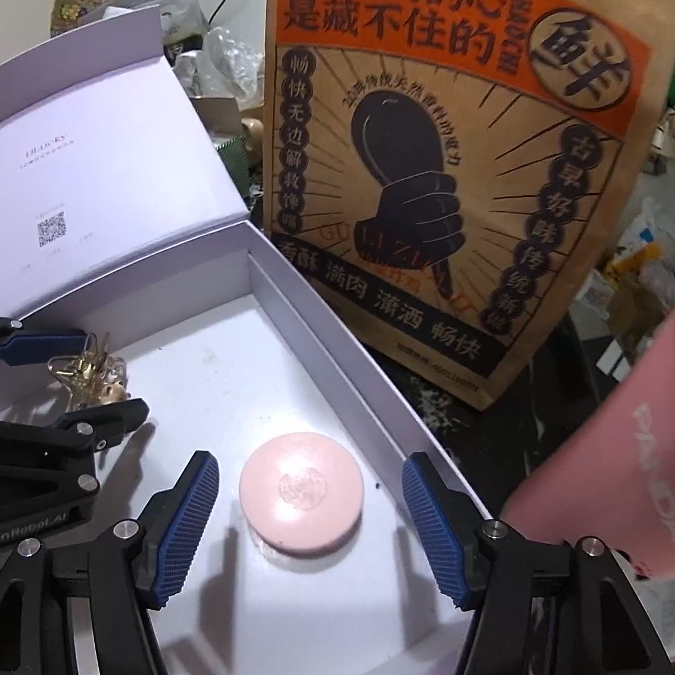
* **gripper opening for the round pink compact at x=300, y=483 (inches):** 1.9
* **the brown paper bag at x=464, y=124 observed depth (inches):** 3.8
